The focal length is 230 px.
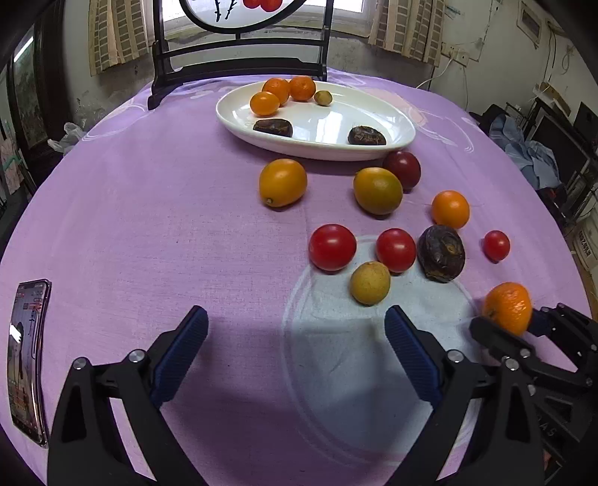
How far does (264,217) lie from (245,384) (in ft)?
0.384

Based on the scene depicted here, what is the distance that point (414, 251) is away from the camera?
0.142 metres

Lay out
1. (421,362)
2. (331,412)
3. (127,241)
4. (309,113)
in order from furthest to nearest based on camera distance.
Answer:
(309,113), (127,241), (331,412), (421,362)

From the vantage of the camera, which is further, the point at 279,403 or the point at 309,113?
the point at 309,113

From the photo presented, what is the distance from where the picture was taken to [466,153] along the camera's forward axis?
28.0cm

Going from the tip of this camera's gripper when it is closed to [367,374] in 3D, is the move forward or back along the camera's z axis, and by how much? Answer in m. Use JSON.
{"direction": "back", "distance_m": 0.019}

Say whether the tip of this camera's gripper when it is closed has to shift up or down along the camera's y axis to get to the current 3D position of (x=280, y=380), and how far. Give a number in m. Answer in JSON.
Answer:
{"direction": "down", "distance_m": 0.037}

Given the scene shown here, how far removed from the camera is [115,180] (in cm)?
18.9

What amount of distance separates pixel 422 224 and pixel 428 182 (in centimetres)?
7.6

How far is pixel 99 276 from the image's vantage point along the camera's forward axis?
129 mm

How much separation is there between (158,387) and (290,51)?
3.766 feet

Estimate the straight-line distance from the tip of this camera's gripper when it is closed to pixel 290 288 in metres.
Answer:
0.015

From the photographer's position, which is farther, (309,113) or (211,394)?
(309,113)

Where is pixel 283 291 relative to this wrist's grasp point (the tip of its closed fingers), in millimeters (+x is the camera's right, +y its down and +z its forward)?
(-7, -7, 10)

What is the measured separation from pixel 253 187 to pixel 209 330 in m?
0.124

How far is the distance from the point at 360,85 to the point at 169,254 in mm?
496

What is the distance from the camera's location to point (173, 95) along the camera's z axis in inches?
14.08

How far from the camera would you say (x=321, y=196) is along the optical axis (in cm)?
19.1

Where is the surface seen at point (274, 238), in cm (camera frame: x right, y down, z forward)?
(-1.5, -0.5, 16.2)

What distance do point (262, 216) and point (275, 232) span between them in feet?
0.058

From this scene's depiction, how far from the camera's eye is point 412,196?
0.205 m

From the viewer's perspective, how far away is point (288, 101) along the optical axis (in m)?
0.310

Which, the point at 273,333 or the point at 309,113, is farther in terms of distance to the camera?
the point at 309,113

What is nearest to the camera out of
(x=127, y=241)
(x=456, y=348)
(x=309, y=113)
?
(x=456, y=348)

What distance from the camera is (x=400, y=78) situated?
32.22 inches

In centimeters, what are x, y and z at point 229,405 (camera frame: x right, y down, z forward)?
(-3.5, 8.4, 9.7)

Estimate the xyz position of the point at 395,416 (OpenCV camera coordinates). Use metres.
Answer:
(0.057, 0.097, 0.095)
